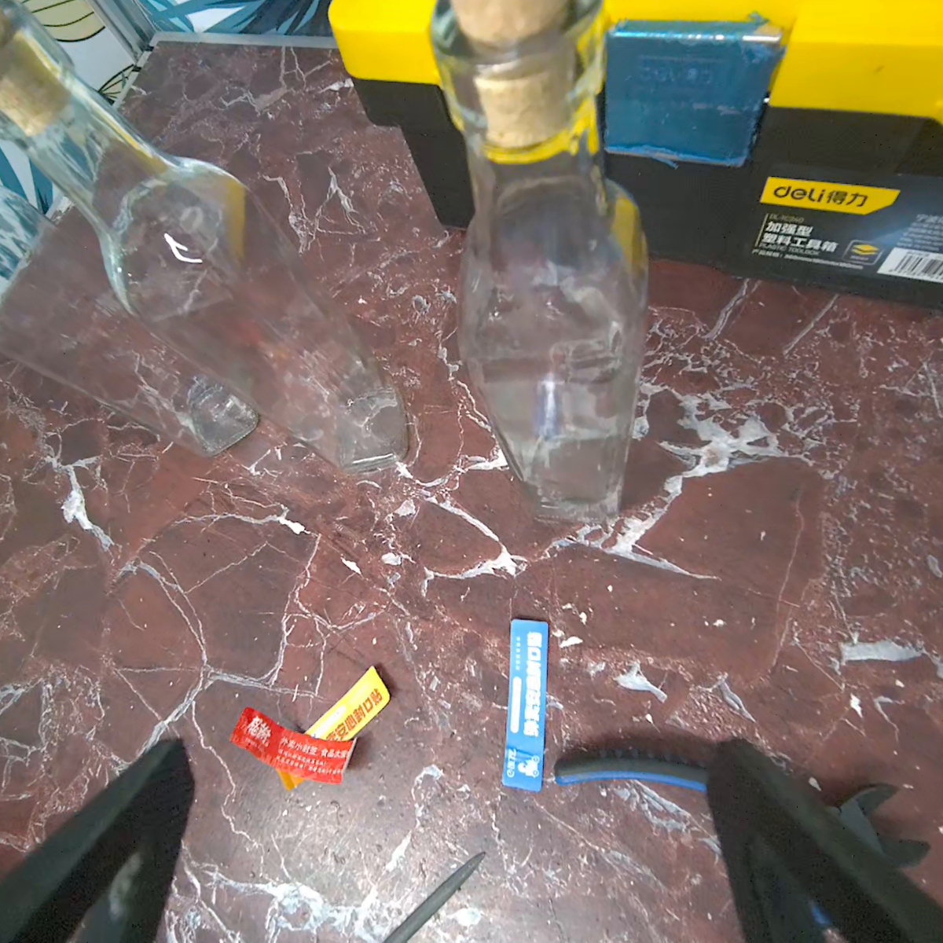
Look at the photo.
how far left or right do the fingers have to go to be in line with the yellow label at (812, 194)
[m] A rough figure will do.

right by 0.18 meters

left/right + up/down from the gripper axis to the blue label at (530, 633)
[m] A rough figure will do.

right by 0.05 meters / down by 0.13 meters

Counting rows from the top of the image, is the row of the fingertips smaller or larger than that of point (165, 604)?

larger

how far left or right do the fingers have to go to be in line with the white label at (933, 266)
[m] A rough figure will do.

right by 0.25 meters

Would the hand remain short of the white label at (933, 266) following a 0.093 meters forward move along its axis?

yes

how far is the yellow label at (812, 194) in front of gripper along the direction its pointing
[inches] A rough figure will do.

around 9 inches

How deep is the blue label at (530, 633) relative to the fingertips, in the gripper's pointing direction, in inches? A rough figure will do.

around 7 inches

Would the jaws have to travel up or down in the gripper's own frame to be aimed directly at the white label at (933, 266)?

up

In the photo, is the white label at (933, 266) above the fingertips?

yes

